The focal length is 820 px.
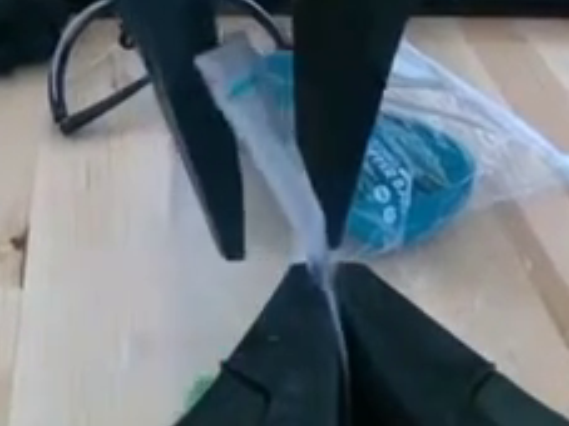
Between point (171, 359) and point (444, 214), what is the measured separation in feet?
0.45

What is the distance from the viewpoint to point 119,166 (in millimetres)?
394

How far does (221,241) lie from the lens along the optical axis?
15.7cm

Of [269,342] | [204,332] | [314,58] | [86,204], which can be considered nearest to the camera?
[269,342]

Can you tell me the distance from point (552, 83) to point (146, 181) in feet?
0.85

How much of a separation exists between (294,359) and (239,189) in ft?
0.26

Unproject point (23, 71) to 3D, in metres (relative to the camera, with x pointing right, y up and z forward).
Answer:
(-0.145, 0.079, 0.447)

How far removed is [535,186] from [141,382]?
225mm

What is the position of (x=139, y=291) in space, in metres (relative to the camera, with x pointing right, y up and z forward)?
(-0.060, -0.032, 0.336)

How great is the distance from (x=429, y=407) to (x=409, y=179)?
287 millimetres

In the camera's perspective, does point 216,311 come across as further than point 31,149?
No

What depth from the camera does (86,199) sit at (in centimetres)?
37.5

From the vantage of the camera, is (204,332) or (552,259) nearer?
(204,332)

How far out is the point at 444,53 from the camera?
0.51 m

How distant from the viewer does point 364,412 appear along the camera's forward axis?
85mm

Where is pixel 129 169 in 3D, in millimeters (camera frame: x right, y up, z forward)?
(-75, 21, 393)

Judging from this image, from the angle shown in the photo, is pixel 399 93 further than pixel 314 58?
Yes

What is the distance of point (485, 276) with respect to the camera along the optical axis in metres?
0.36

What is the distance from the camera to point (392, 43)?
15.3 cm

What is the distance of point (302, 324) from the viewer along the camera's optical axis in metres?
0.09

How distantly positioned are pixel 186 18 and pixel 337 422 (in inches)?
3.56

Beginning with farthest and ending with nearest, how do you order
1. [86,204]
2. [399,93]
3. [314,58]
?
[399,93] → [86,204] → [314,58]

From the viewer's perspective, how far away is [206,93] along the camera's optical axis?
14.6 centimetres
